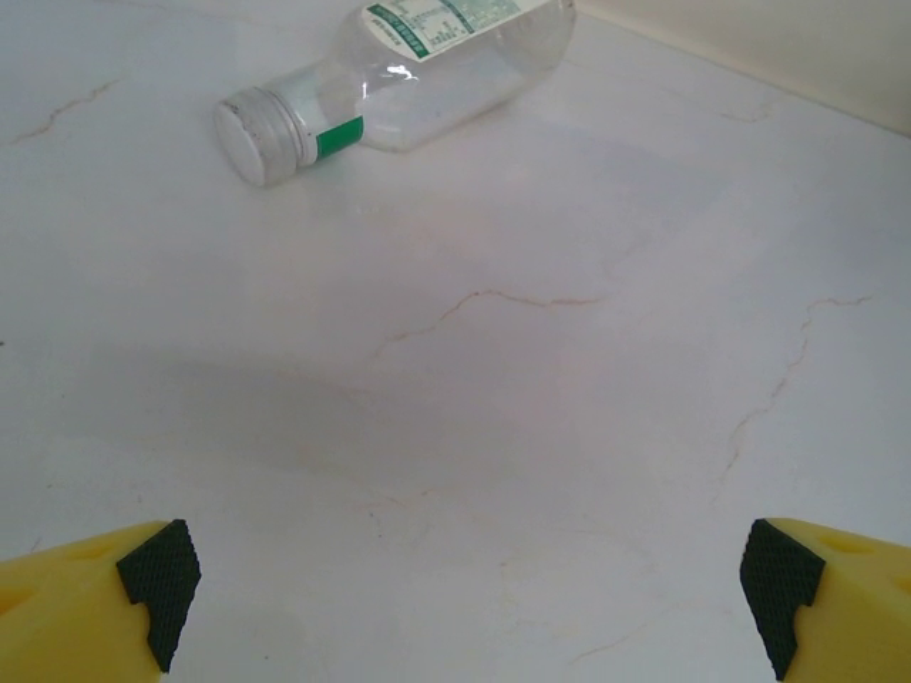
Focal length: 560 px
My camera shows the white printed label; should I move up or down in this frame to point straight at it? up
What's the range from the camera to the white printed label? 266 mm
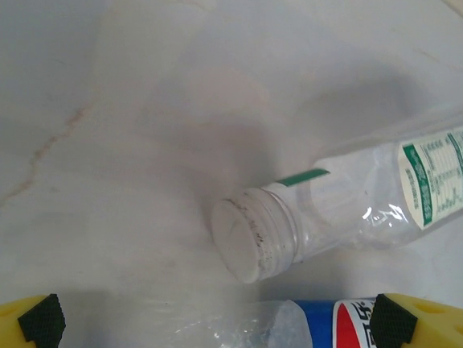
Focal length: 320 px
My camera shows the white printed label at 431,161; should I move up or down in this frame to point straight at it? up
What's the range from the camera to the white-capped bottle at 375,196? 146 mm
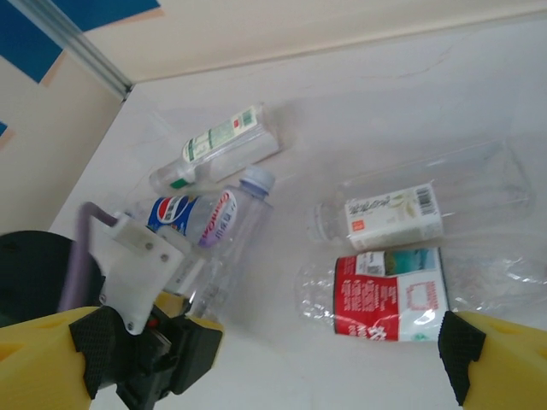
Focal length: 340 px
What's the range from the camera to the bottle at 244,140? 430 mm
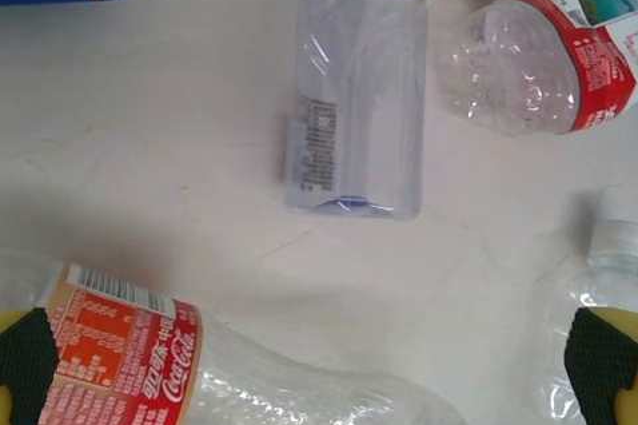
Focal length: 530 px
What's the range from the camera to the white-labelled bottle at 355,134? 202 mm
